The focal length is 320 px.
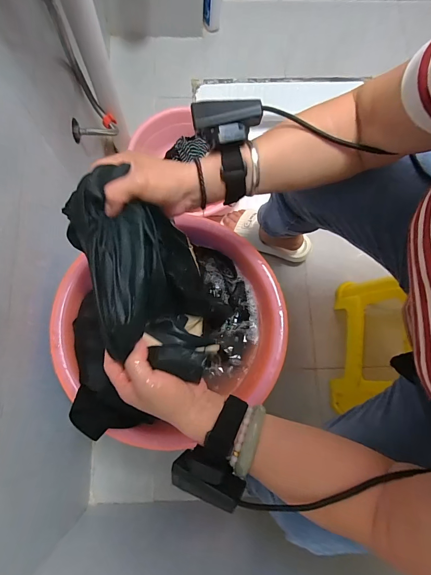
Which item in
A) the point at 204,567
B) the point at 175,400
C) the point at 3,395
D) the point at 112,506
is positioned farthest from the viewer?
the point at 112,506

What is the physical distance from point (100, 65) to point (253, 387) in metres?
0.688

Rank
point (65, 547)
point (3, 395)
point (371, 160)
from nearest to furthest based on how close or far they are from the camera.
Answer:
point (371, 160)
point (3, 395)
point (65, 547)

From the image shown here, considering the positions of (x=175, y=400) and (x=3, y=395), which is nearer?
(x=175, y=400)

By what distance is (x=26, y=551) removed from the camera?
17.87 inches

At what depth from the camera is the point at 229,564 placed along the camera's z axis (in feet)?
1.530

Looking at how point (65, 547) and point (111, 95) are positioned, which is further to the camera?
point (111, 95)

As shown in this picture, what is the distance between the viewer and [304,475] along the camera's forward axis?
29.1 centimetres

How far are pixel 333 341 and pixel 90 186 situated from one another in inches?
26.60

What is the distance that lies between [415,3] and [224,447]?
1421mm

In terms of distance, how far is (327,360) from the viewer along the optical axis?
0.795 metres

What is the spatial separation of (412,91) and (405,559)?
0.359 meters

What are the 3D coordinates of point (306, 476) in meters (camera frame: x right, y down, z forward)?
(0.079, 0.168, 0.290)

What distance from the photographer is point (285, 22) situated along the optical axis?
104.6 cm

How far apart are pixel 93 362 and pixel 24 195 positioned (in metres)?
0.284

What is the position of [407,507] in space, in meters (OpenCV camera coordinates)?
(0.144, 0.166, 0.250)

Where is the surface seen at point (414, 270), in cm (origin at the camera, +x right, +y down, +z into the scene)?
(15.6, -1.3, 26.3)

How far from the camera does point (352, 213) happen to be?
1.442 feet

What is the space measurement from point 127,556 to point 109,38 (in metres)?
1.223

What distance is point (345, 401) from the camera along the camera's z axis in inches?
28.61

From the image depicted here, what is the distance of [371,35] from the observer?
43.00 inches

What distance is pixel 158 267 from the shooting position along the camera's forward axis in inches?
13.12
